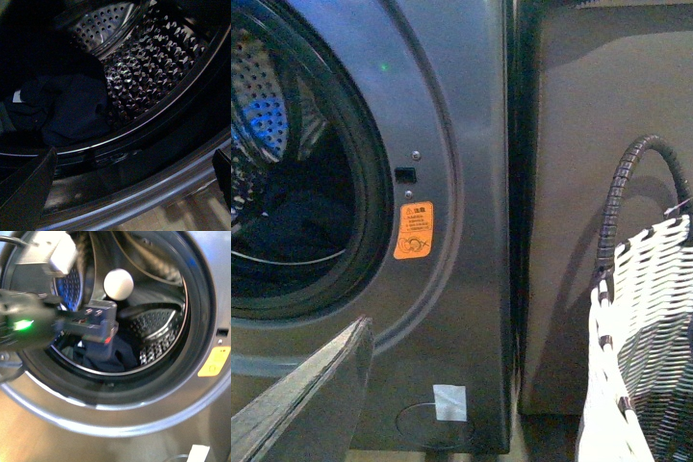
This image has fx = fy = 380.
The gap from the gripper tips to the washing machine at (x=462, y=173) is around 24 cm.
